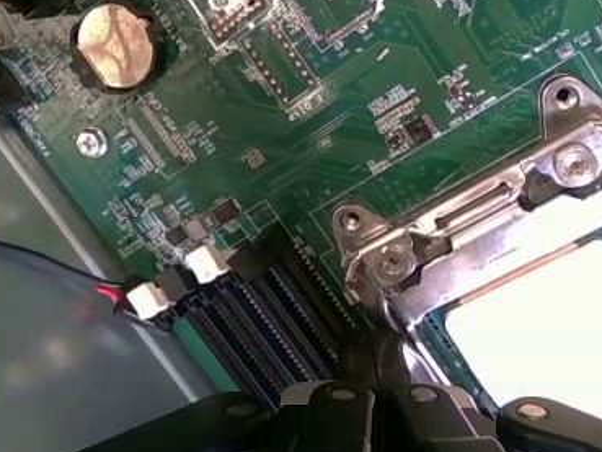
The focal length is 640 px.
closest between the spot at pixel (542, 338) and the spot at pixel (134, 369): the spot at pixel (542, 338)
direct distance the spot at pixel (542, 338)–the coin battery at (116, 48): 120 mm
the coin battery at (116, 48) observed depth: 151 mm
